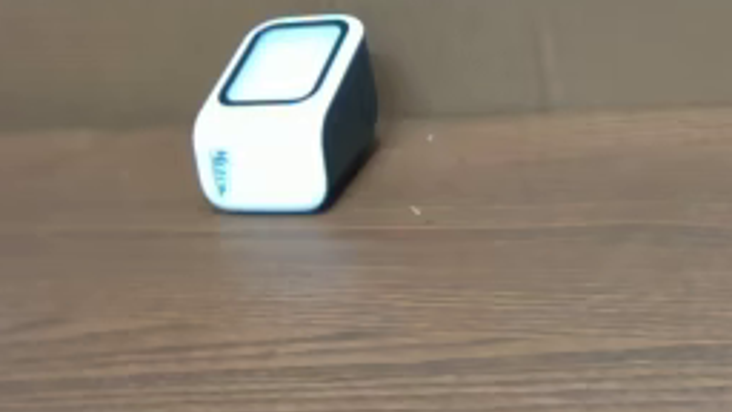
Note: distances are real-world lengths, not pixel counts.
1. How far from point x=235, y=284 is point x=464, y=407?
It's about 7 inches.
2. Tell me the distance from the viewpoint to point x=235, y=284.
Looks like 21 inches.
3. If you stretched a string from point x=704, y=201 straight to point x=161, y=224, how long would it be?
roughly 13 inches
4. Depth ordering question: point x=161, y=224 in front of point x=464, y=407 relative to the camera? Answer yes or no.
no
5. Which object has the greater depth, point x=95, y=310 or point x=704, y=301?
I'd go with point x=95, y=310.
6. Need depth of point x=704, y=201 from the camera.
Somewhere near 19 inches.
7. how far away is point x=684, y=24 from the camera in this shot
That's 23 inches.
